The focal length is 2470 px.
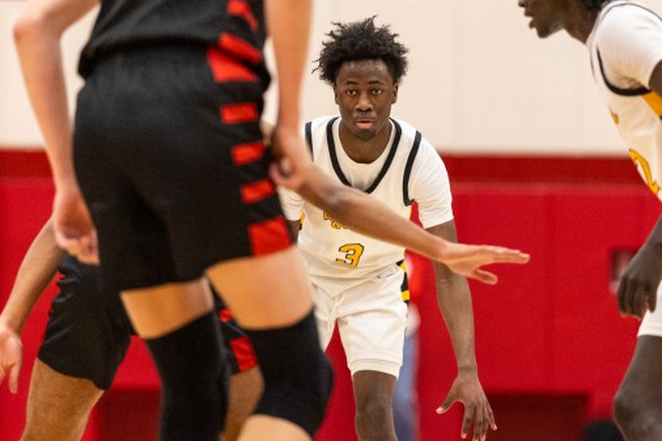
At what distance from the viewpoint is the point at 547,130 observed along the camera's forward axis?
2006 cm

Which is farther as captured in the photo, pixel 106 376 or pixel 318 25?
pixel 318 25

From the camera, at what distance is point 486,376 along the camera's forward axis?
18332 mm

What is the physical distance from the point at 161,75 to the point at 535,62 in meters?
14.9

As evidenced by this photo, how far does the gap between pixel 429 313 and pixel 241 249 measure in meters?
12.9

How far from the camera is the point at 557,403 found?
18.8 metres

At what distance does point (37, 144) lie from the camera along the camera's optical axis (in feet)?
64.4

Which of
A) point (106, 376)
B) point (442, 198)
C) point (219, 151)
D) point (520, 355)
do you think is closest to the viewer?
point (219, 151)

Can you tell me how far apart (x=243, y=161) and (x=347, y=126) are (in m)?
5.03

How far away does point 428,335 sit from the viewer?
18.4 meters

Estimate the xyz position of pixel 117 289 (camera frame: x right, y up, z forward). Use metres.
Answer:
(-0.51, -0.17, 5.91)

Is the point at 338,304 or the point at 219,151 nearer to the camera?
the point at 219,151

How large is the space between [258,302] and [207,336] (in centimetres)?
54

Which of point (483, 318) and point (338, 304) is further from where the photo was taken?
point (483, 318)

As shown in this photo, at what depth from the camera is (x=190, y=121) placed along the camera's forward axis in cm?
539

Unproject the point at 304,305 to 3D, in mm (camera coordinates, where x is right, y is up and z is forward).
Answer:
(-63, -199, 5780)

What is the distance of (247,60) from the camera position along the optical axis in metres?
5.62

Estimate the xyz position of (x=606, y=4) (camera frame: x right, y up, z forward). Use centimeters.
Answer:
(85, 67, 762)

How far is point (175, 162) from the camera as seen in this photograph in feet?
17.7

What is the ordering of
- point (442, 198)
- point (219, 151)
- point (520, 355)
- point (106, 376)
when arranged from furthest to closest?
point (520, 355), point (442, 198), point (106, 376), point (219, 151)

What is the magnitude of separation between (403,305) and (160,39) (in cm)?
532

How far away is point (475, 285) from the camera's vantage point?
18.4m

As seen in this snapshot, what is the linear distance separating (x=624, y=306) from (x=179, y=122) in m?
1.90
